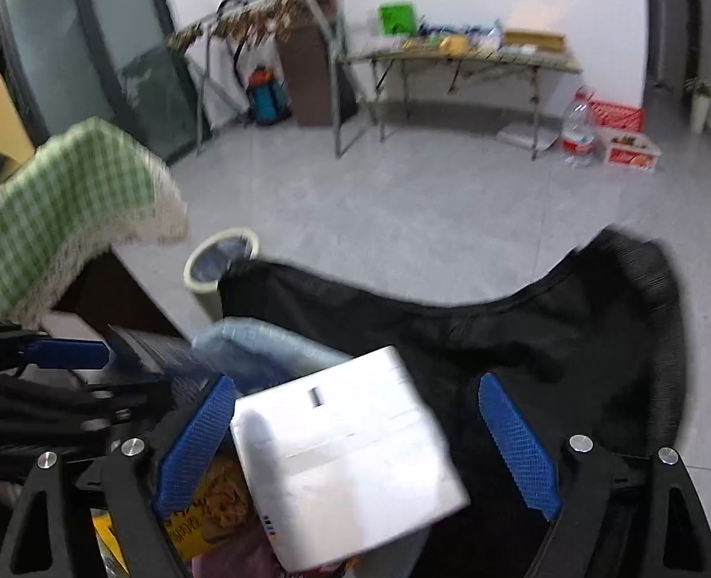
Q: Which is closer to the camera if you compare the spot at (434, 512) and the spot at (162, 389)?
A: spot at (434, 512)
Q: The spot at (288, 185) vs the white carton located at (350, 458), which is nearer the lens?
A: white carton located at (350, 458)
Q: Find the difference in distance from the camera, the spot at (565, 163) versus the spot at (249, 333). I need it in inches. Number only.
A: 42.4
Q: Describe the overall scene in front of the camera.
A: This is an indoor room with a grey floor, seen past a gripper with blue textured pads. A white box sits between the pads above an open black bag holding some packaged items. Further back are a waste bin, a cluttered folding table against a white wall, and a metal rack.
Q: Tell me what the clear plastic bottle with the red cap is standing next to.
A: The bottle is on the floor next to a red basket and a small red and white box.
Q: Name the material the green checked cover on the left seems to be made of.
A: Woven fabric with a fringed edge
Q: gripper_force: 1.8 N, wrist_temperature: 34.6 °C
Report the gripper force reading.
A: 1.8 N
